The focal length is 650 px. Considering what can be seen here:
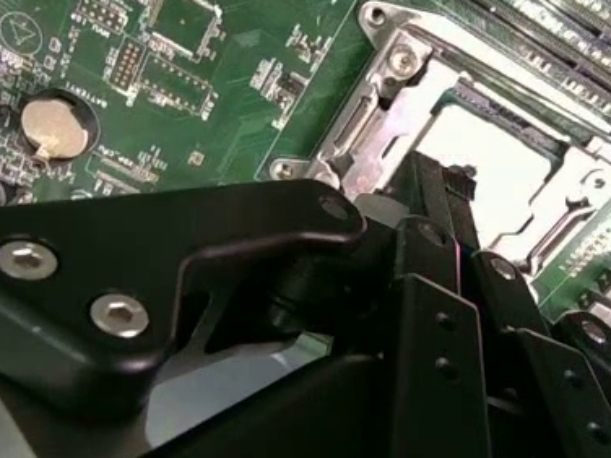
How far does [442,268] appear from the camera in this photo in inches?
4.35

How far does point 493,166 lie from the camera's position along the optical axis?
0.18 m

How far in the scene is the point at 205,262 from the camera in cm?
8.9

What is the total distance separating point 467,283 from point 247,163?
4.07 inches

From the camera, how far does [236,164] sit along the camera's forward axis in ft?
0.68

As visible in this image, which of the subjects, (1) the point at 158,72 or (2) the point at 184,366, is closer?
(2) the point at 184,366

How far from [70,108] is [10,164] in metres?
0.04

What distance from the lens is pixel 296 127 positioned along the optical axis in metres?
0.20

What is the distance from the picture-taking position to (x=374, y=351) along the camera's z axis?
92 millimetres

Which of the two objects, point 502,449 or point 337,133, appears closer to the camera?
point 502,449

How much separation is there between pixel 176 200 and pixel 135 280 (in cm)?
2.0

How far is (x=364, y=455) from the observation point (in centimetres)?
7.2

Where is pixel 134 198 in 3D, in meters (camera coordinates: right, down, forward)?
(-0.024, -0.004, 0.093)

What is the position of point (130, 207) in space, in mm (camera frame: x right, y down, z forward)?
(-24, -3, 91)

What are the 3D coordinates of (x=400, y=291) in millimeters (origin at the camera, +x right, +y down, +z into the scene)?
(14, 9, 95)

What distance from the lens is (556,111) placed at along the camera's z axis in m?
0.18

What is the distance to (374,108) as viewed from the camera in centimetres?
18.3

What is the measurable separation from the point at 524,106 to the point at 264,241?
0.373 feet

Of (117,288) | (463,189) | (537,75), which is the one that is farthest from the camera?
(537,75)

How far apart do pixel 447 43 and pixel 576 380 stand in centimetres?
11.1

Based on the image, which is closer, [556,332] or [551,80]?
[556,332]

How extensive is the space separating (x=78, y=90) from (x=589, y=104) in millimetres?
151

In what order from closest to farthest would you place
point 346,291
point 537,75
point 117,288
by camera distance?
point 117,288, point 346,291, point 537,75
